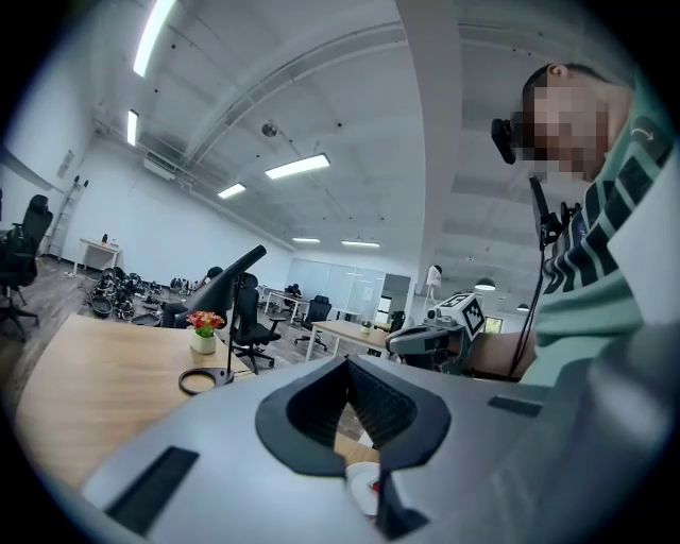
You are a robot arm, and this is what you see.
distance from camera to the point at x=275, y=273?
6.54 m.

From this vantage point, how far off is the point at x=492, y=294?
4.94 m.

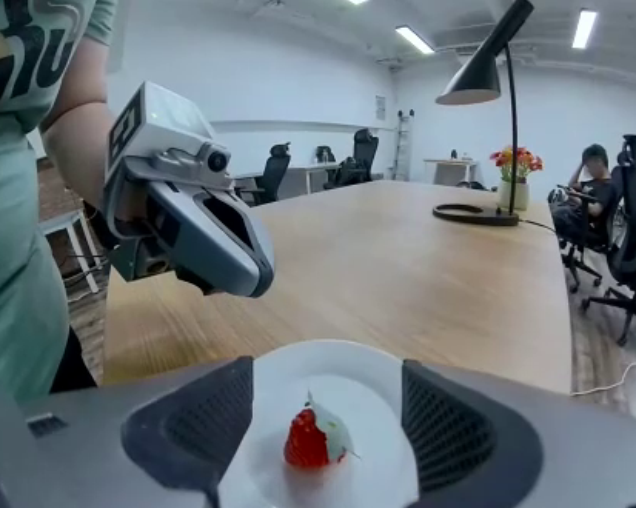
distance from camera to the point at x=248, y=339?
0.21 m.

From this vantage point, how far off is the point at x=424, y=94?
4.34 m.

